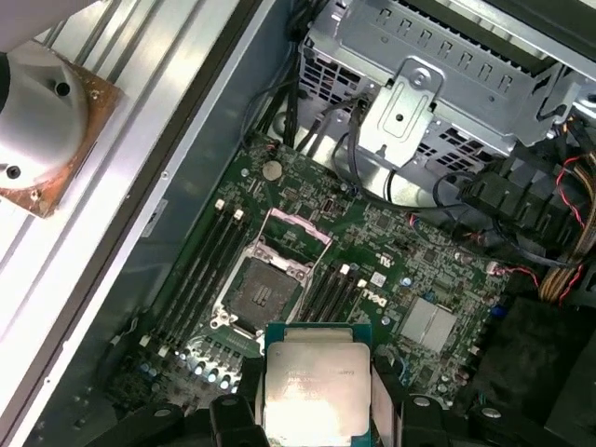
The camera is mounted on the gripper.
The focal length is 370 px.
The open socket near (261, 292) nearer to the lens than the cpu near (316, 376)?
no
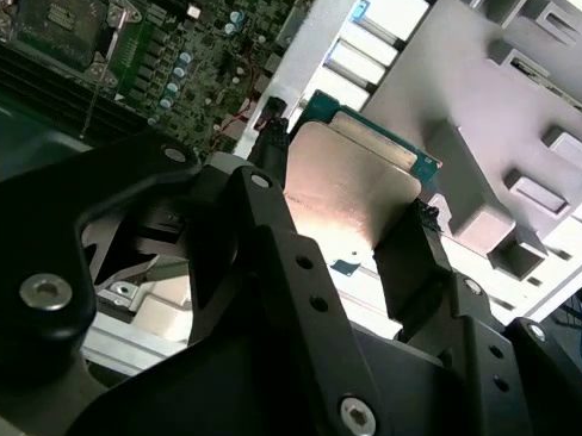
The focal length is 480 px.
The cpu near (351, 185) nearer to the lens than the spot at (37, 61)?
yes
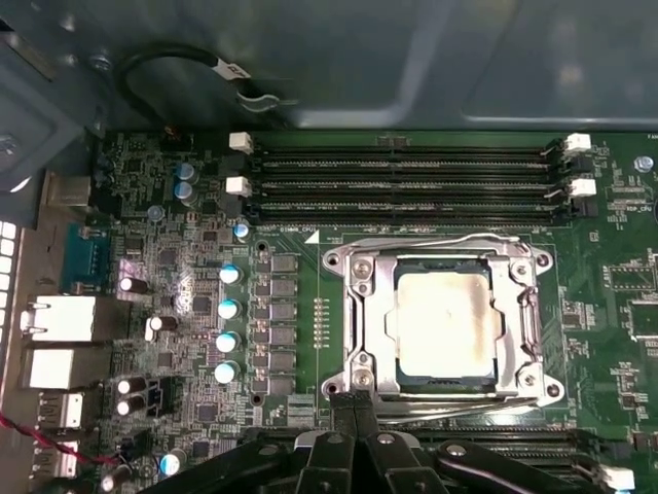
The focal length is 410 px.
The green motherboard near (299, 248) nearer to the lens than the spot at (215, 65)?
no
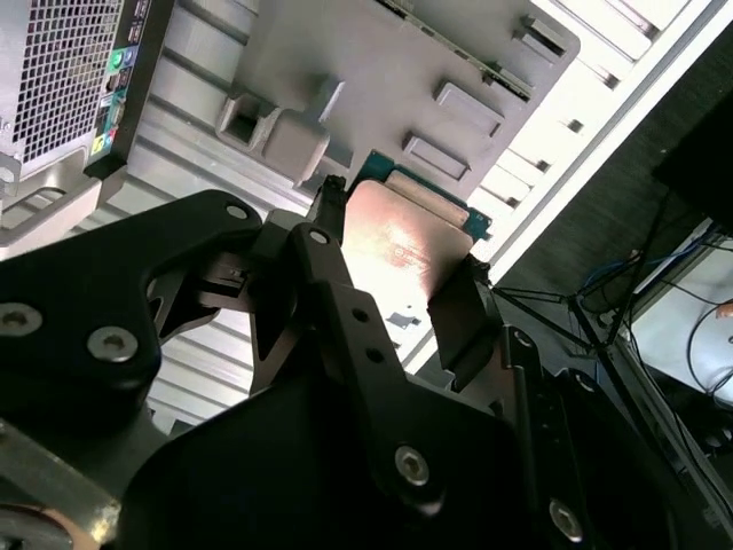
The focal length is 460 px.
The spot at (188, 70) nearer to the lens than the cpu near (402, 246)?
no
